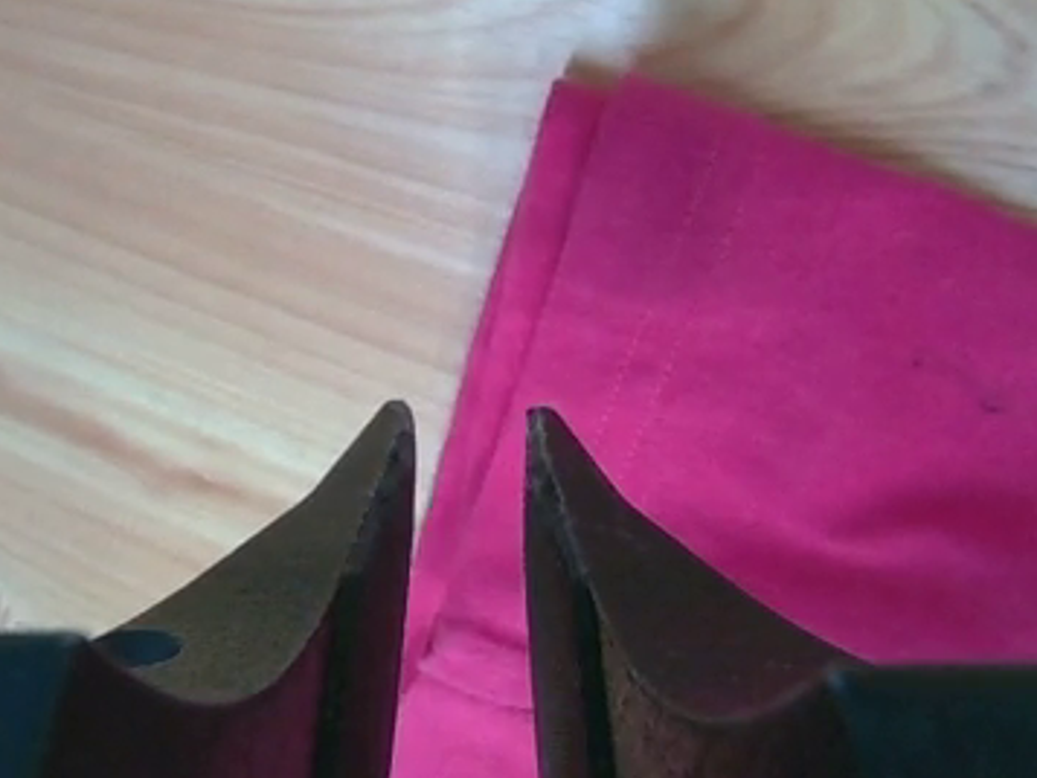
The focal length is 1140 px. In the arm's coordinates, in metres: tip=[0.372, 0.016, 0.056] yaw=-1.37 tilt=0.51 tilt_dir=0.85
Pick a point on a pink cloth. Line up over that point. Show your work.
Pink cloth: pixel (951, 433)
Going straight down, the gripper lands at: (552, 302)
Offset right in the image ≈ 0.063 m
Offset up in the image ≈ -0.011 m
Image right, in the arm's axes = (cos(yaw), sin(yaw)) = (cos(-1.37), sin(-1.37)) = (0.199, -0.980)
Image up, in the arm's axes = (-sin(yaw), cos(yaw)) = (0.980, 0.199)
Move = offset right × image right + offset up × image up = 0.063 × (0.199, -0.980) + (-0.011) × (0.980, 0.199) = (0.002, -0.064) m
Target = tip + move = (0.372, 0.016) + (0.002, -0.064) = (0.374, -0.048) m
Distance to move = √(0.002² + (-0.064)²) = 0.064 m
Lined up already (within 0.02 m)? 0.064 ≥ 0.02, so no
